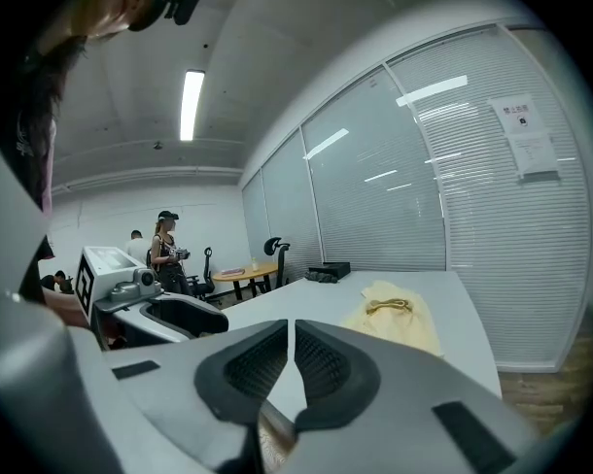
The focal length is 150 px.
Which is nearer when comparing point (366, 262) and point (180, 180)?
point (366, 262)

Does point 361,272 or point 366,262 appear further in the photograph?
point 366,262

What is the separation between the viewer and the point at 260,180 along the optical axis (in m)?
2.483

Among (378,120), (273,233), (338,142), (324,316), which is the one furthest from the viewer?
(273,233)

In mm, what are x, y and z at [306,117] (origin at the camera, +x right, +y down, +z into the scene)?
(113, -1346, 1402)

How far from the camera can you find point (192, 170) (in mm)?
2431

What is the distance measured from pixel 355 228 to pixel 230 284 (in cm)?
287.0

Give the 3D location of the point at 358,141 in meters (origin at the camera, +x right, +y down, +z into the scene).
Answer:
(0.506, -0.796, 1.054)

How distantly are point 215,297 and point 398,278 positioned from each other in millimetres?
3262

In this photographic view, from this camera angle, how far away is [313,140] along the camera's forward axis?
4.688 ft

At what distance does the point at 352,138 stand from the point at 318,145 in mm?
406

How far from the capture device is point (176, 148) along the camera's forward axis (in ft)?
7.792

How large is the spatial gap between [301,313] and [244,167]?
323.8 cm

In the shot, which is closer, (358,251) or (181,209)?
(358,251)

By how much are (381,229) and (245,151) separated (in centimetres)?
312.8

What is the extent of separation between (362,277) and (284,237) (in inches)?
53.13

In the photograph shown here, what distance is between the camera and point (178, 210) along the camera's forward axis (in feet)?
8.420

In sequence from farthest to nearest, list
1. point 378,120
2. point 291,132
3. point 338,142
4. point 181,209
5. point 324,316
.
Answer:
point 181,209 > point 291,132 > point 338,142 > point 378,120 > point 324,316

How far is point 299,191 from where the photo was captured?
5.600 ft

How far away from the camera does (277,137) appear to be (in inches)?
74.76

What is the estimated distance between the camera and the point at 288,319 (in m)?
0.533

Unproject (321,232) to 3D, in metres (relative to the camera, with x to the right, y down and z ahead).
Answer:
(0.257, -0.046, 1.513)

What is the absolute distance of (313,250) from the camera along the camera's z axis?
1631mm
